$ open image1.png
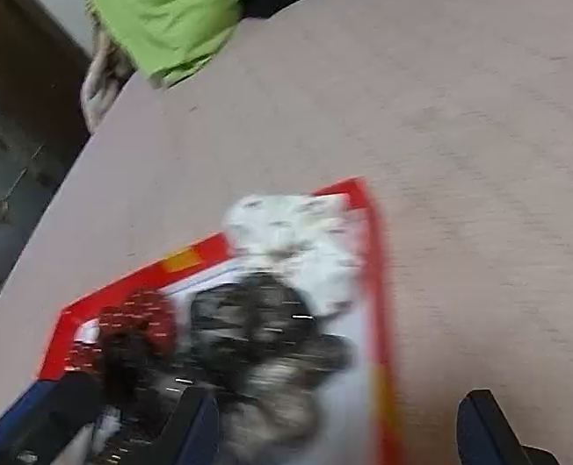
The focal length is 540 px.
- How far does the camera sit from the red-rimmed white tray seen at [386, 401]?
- 211 mm or so.
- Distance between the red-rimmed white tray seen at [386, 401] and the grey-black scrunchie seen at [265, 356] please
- 57 mm
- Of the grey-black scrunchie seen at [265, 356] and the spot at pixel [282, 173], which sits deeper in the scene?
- The spot at pixel [282, 173] lies farther out.
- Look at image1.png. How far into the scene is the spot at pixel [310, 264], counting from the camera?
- 262 mm, roughly.
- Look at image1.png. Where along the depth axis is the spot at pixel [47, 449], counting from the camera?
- The depth is 153 mm.
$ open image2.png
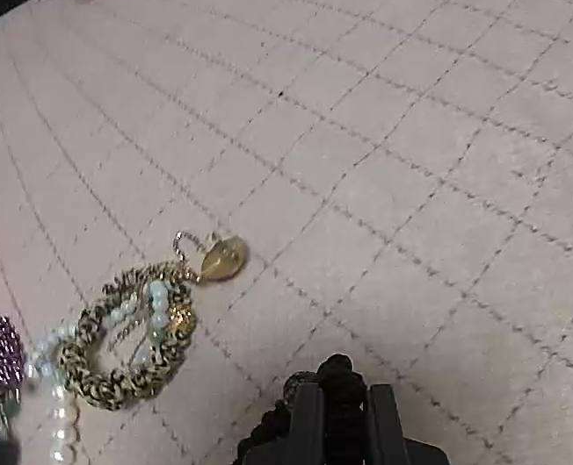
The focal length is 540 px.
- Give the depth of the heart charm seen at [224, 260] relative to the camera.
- Close to 208 mm.
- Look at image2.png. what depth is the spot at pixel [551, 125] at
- Somewhere near 192 mm.
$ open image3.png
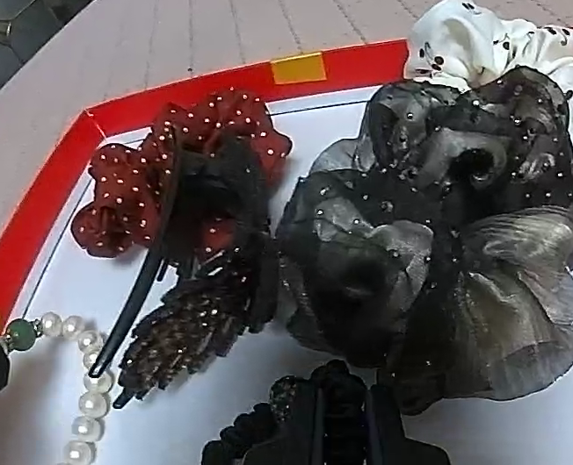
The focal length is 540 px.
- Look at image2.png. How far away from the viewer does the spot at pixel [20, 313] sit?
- The camera is 245 mm from the spot at pixel [20, 313].
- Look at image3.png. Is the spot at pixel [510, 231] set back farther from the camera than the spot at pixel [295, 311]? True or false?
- False.
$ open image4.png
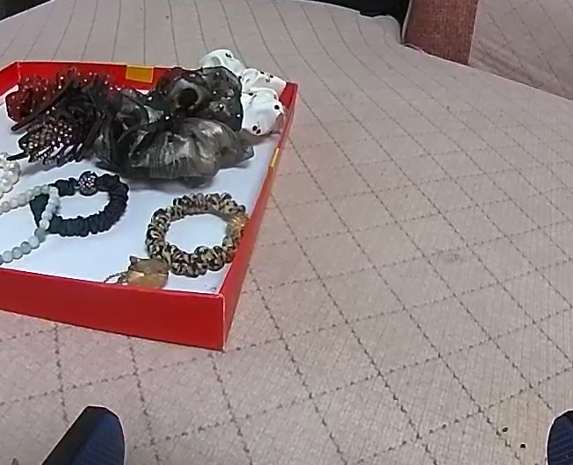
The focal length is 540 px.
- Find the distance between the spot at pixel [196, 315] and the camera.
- It's roughly 217 mm from the lens.
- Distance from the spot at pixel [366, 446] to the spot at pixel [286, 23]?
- I get 573 mm.
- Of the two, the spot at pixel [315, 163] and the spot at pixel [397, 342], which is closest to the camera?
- The nearer one is the spot at pixel [397, 342].
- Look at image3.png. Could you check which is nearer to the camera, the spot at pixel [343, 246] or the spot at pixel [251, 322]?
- The spot at pixel [343, 246] is nearer.
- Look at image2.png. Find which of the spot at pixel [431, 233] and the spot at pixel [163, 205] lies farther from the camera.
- The spot at pixel [163, 205] is further.
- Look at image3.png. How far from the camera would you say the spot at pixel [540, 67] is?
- Close to 169 mm.
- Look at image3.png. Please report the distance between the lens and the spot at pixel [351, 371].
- It's roughly 141 mm from the lens.
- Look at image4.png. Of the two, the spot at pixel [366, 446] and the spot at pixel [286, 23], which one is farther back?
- The spot at pixel [286, 23] lies farther out.
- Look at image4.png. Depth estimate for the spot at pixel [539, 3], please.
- Around 600 mm.
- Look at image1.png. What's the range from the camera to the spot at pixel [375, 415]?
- It's roughly 203 mm from the lens.
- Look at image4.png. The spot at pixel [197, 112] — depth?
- 330 mm or so.
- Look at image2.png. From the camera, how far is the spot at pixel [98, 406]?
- The depth is 191 mm.
